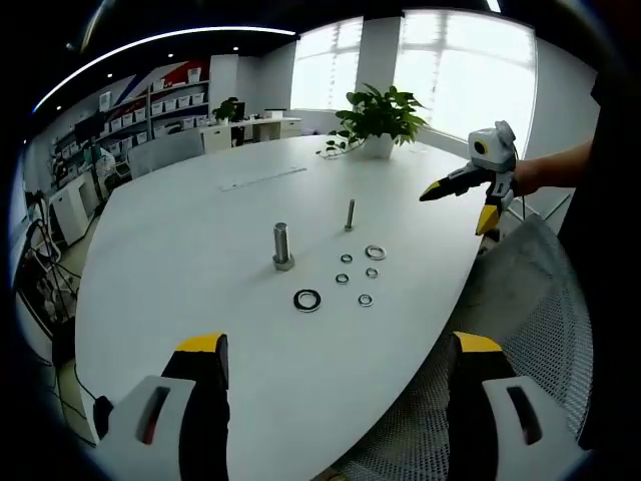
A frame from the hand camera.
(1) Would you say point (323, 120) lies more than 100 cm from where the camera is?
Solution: Yes.
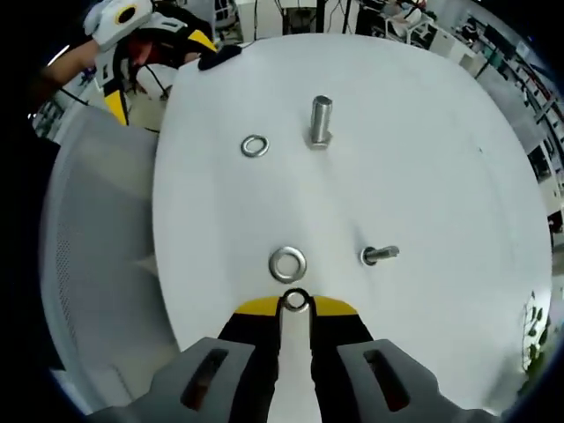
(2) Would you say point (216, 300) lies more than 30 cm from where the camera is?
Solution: No.
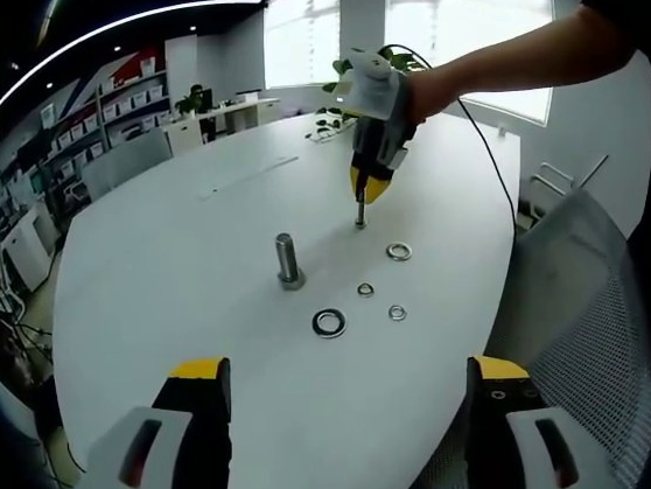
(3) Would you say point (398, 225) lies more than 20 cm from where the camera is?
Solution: Yes.
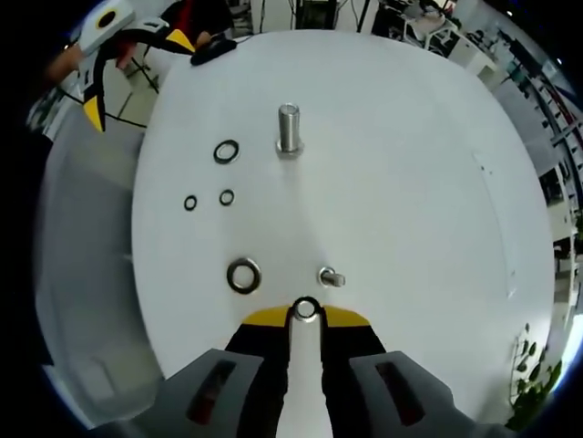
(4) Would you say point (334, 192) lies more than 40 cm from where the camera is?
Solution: No.
